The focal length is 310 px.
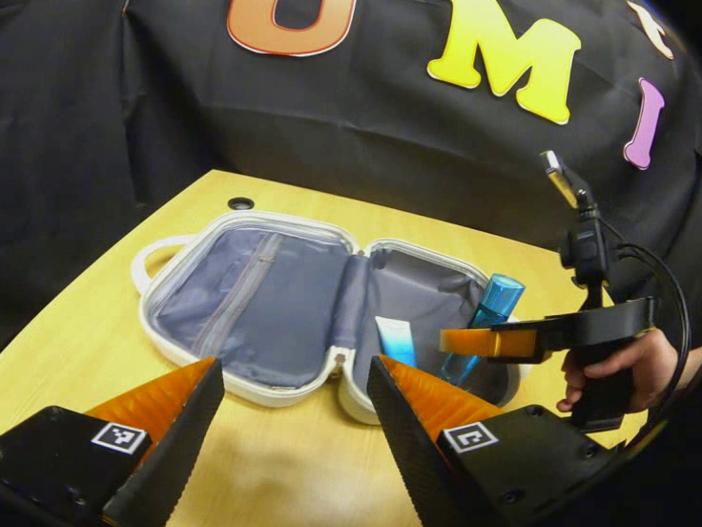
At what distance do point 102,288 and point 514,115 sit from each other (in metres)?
0.80

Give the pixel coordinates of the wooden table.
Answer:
(286, 472)

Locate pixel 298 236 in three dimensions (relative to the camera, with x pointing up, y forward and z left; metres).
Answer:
(0.043, 0.413, 0.073)

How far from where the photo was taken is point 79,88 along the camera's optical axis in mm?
328

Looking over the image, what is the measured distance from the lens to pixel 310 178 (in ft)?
2.03

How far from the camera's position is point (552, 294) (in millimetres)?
559

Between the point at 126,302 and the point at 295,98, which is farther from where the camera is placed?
the point at 295,98

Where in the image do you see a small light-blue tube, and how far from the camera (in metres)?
(396, 338), 0.364 metres

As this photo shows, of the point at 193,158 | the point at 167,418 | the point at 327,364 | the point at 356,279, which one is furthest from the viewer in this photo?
the point at 193,158

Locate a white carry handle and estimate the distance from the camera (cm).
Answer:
[142, 261], 28.4 cm

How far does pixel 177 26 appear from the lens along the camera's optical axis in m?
0.36

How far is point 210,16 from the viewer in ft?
1.19

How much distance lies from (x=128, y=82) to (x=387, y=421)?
0.80m

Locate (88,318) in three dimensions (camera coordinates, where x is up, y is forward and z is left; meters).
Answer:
(-0.083, 0.243, 0.293)

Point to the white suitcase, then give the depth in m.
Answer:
(229, 370), 0.231 m

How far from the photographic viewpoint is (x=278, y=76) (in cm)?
47.3

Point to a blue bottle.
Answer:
(487, 317)

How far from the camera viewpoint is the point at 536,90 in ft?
1.47

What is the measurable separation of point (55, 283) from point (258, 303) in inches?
27.23

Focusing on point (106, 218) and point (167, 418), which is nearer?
point (167, 418)

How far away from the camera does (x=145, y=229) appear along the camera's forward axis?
0.39 meters

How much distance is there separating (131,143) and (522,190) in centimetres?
93.3
